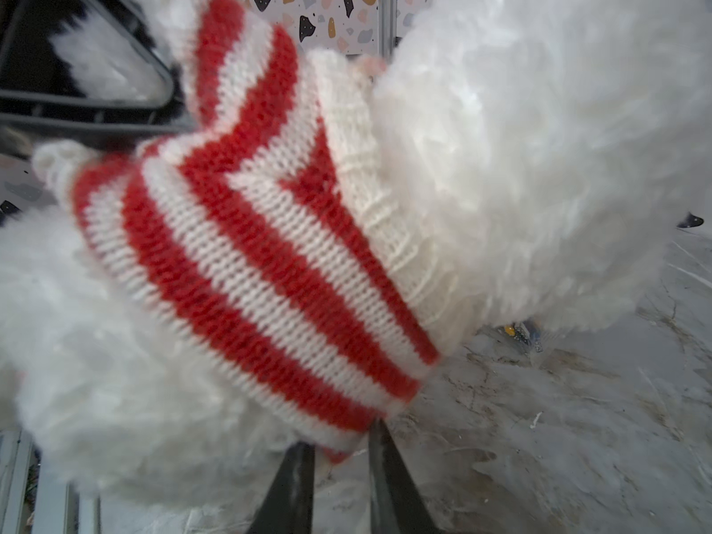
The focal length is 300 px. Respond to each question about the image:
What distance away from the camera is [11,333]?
0.188ft

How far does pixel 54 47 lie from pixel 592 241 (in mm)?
156

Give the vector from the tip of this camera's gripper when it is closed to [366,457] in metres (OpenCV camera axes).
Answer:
(0.013, 0.089, 0.140)

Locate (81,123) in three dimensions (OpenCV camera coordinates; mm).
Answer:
(-72, -35, 75)

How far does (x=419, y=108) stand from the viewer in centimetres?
7.5

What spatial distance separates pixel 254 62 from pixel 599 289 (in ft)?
0.352

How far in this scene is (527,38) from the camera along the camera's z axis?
0.236 feet

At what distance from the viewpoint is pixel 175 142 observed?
0.061 meters

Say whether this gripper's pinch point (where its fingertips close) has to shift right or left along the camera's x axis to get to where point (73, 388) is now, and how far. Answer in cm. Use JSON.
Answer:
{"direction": "left", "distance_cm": 4.9}

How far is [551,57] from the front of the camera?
0.070 m

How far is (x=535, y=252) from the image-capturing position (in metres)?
0.078

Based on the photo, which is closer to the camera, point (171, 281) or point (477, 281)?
point (171, 281)

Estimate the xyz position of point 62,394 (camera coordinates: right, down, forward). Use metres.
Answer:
(-0.057, 0.023, 0.056)

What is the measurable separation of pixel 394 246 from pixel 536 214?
37 mm

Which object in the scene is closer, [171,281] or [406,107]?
[171,281]

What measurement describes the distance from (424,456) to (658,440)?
0.580 ft

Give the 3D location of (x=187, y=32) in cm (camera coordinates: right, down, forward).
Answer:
(-3.8, -4.9, 6.4)

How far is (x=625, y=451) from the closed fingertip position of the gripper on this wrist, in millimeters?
261

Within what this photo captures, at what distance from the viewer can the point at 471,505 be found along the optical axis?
21.2 cm

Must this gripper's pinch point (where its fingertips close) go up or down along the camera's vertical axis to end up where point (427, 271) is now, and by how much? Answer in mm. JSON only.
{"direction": "up", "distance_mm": 48}

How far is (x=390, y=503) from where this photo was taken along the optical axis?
64 millimetres

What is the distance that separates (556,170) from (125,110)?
108mm

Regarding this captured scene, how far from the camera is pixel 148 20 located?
0.073 m

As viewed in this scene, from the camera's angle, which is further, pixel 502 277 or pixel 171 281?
pixel 502 277

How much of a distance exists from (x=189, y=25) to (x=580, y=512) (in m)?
0.310
